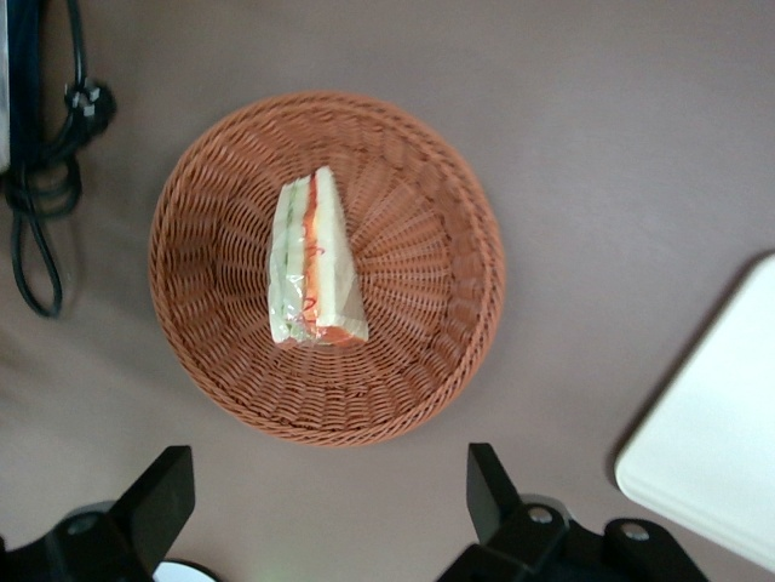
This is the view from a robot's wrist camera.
I need to point straight at the basket at (x=460, y=194). How much left/right, how much up/down? (Unit: cm) A rough figure will do. Spell it out.
Answer: Seven centimetres to the right, ten centimetres up
How far is the sandwich at (x=311, y=261) laterally from where the fingertips are? (Unit: cm) A rough figure will do. Spell it out.
Answer: Four centimetres to the left
how far till the fingertips are even with the basket at (x=460, y=194)
(Unit: cm) A rough figure will do. Spell it out.
Answer: Twenty-one centimetres
Depth estimate for the sandwich at (x=311, y=261), please. (Unit: cm) A rough figure will do. Spell it out.
Answer: Thirty-three centimetres
